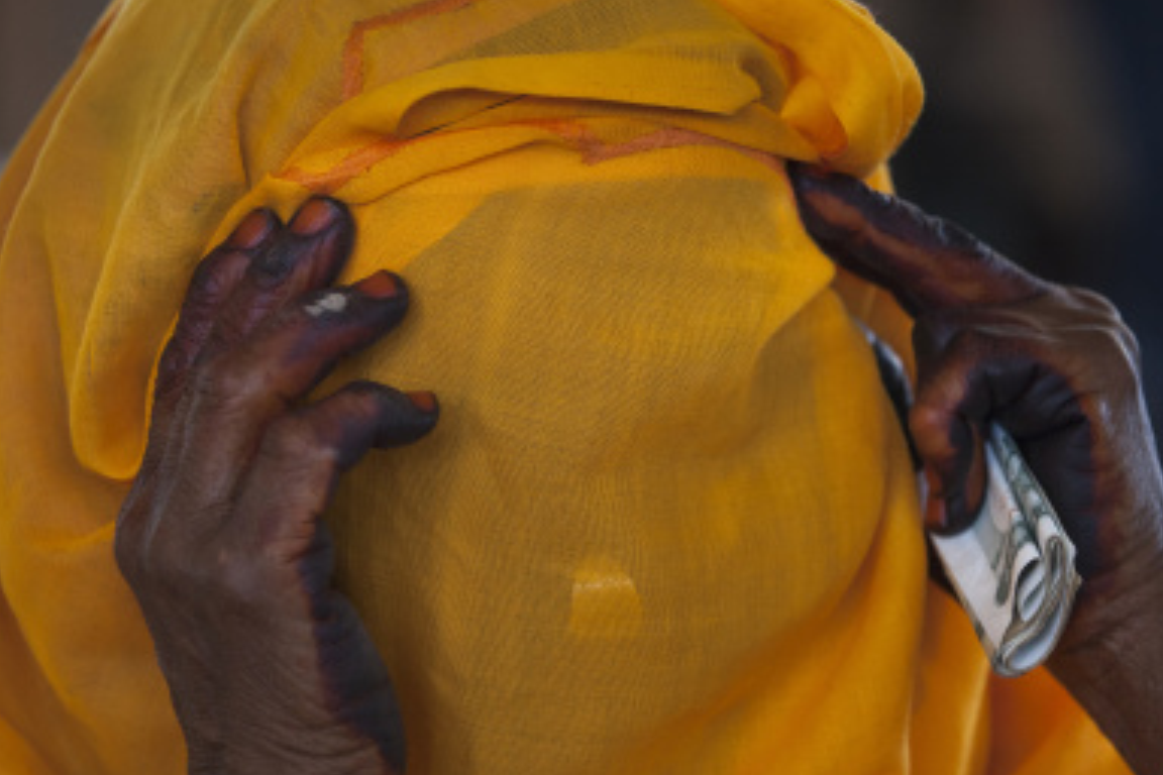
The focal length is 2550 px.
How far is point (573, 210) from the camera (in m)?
0.698
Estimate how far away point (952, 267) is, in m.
0.786
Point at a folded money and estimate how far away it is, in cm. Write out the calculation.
Position in the image: (1013, 564)
Endpoints: (997, 425), (1022, 673)
Size in pixels = sqrt((1022 - 997)^2 + (673 - 425)^2) = 249 px
Actual size: about 7.2 cm
Depth = focal length * actual size / size in pixels = 2550 * 7.2 / 249 = 73.7 cm
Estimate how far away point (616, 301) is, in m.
0.693
